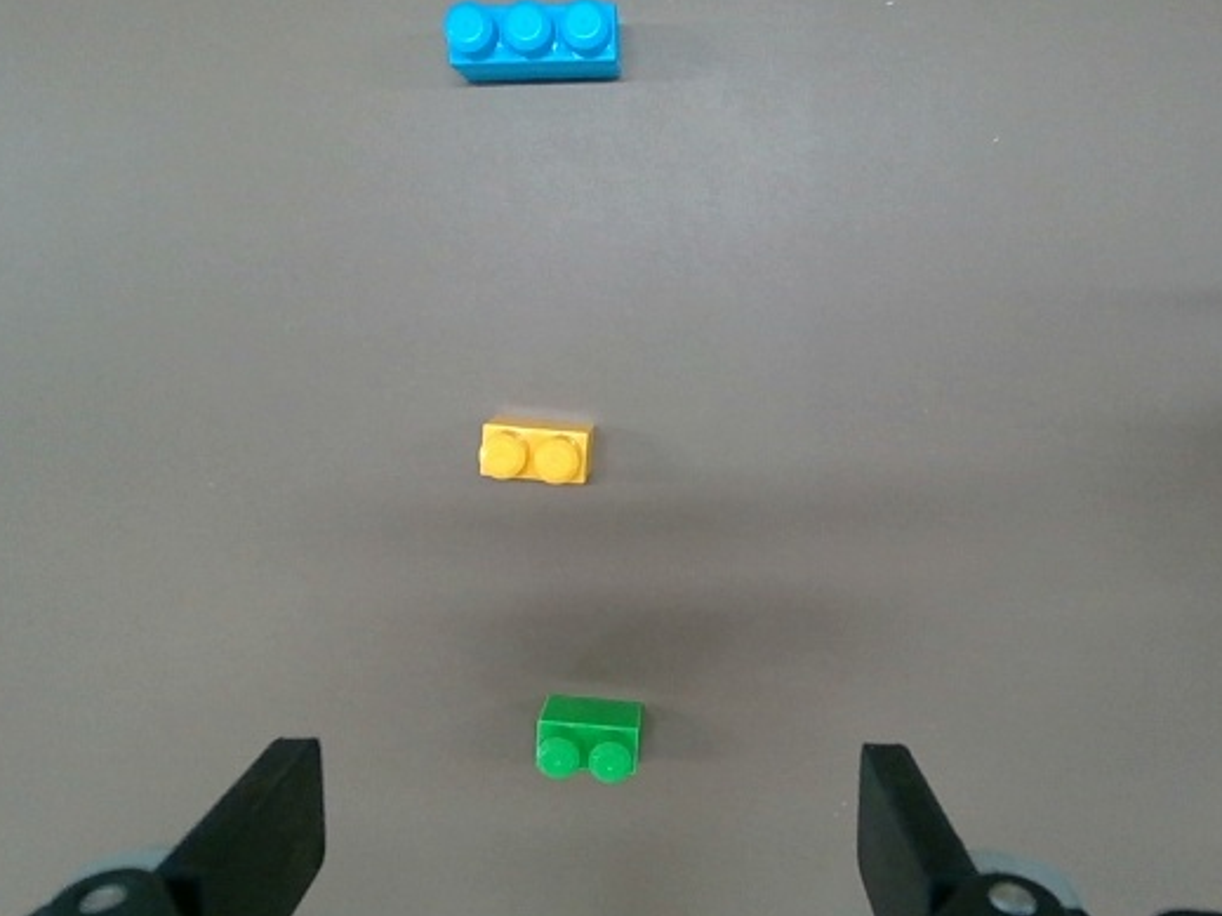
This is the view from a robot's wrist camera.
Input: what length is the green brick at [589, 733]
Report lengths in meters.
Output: about 0.06 metres
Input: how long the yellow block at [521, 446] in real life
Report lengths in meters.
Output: about 0.06 metres
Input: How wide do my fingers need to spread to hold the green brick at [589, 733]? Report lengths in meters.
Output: about 0.04 metres
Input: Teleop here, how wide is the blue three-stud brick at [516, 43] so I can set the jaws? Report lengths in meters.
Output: about 0.05 metres
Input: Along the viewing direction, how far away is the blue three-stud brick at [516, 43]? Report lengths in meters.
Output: about 0.50 metres
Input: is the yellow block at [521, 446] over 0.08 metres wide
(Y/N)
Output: N
